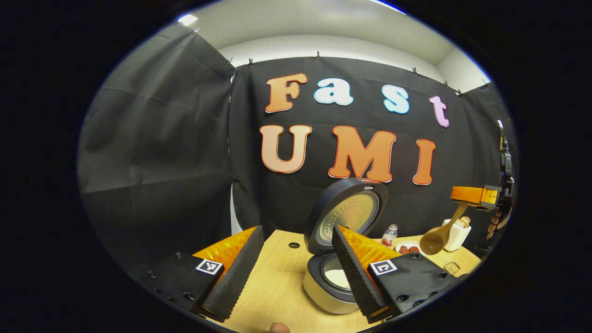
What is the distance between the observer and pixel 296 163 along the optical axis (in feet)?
2.65

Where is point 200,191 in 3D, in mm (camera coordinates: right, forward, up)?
(-505, 649, -132)

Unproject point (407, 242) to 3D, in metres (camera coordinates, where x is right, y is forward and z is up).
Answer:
(0.588, 0.524, -0.437)

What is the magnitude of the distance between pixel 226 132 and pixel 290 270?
37.57 inches

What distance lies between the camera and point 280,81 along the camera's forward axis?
31.61 inches

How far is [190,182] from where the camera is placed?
0.59 metres

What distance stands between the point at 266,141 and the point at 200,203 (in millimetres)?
551

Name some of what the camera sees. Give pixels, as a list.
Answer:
- small wire holder (451, 267)
- rice cooker (324, 288)
- wooden spoon (438, 234)

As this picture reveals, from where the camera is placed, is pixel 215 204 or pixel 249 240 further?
pixel 215 204

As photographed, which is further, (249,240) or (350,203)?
(350,203)

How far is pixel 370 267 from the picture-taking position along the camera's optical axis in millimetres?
64

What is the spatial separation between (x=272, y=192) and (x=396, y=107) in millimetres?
956

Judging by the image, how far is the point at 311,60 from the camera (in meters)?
0.76

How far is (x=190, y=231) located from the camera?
54.0 centimetres

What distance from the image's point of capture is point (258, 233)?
133 millimetres

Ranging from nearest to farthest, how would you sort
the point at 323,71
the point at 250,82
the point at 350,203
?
the point at 350,203 → the point at 323,71 → the point at 250,82

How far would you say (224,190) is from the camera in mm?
858

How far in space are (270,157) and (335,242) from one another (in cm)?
76.0
